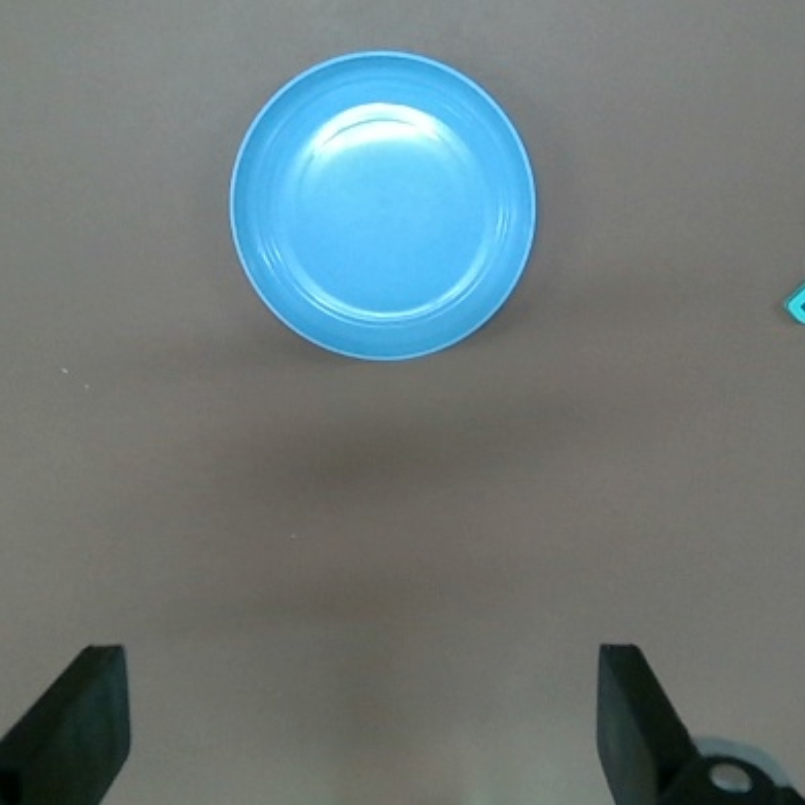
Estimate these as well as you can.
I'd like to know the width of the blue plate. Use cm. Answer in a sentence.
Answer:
It's about 19.9 cm across.
